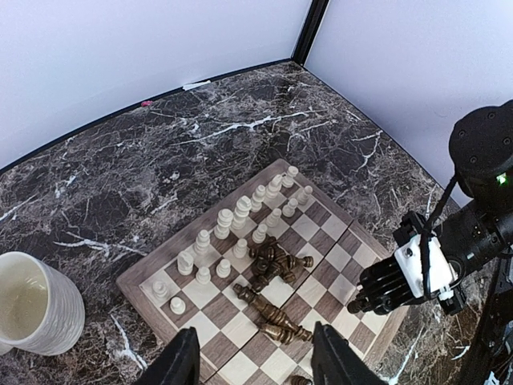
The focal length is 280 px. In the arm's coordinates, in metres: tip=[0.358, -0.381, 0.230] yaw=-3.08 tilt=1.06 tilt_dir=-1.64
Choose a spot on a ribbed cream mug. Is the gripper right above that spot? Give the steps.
Ribbed cream mug: at (50, 317)
Going straight down, the gripper lands at: (213, 357)
Gap right in the image ≈ -0.151 m
Gap up in the image ≈ 0.009 m
Image right, in the arm's axes = (cos(yaw), sin(yaw)) = (cos(-3.08), sin(-3.08)) = (-0.998, -0.062)
Image up, in the arm's axes = (-sin(yaw), cos(yaw)) = (0.062, -0.998)
Move = gap right · image right + gap up · image up = -0.151 · (-0.998, -0.062) + 0.009 · (0.062, -0.998) = (0.151, 0.000) m
New position = tip + move = (0.358, -0.381) + (0.151, 0.000) = (0.509, -0.381) m
Length of the move = √(0.151² + 0.000²) = 0.151 m
Lined up (within 0.02 m)? 0.151 ≥ 0.02, so no
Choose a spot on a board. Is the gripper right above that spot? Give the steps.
Board: at (239, 356)
Going straight down, the gripper lands at: (213, 357)
Gap right in the image ≈ 0.027 m
Gap up in the image ≈ 0.001 m
Image right, in the arm's axes = (cos(yaw), sin(yaw)) = (cos(-3.08), sin(-3.08)) = (-0.998, -0.062)
Image up, in the arm's axes = (-sin(yaw), cos(yaw)) = (0.062, -0.998)
Move = gap right · image right + gap up · image up = 0.027 · (-0.998, -0.062) + 0.001 · (0.062, -0.998) = (-0.027, -0.003) m
New position = tip + move = (0.358, -0.381) + (-0.027, -0.003) = (0.331, -0.384) m
Length of the move = √((-0.027)² + (-0.003)²) = 0.027 m
Lined up (within 0.02 m)? 0.027 ≥ 0.02, so no
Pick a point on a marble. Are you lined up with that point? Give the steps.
Marble: at (93, 202)
Going straight down, the gripper lands at: (213, 357)
Gap right in the image ≈ -0.174 m
Gap up in the image ≈ 0.177 m
Image right, in the arm's axes = (cos(yaw), sin(yaw)) = (cos(-3.08), sin(-3.08)) = (-0.998, -0.062)
Image up, in the arm's axes = (-sin(yaw), cos(yaw)) = (0.062, -0.998)
Move = gap right · image right + gap up · image up = -0.174 · (-0.998, -0.062) + 0.177 · (0.062, -0.998) = (0.185, -0.166) m
New position = tip + move = (0.358, -0.381) + (0.185, -0.166) = (0.543, -0.547) m
Length of the move = √(0.185² + (-0.166)²) = 0.249 m
Lined up (within 0.02 m)? 0.249 ≥ 0.02, so no
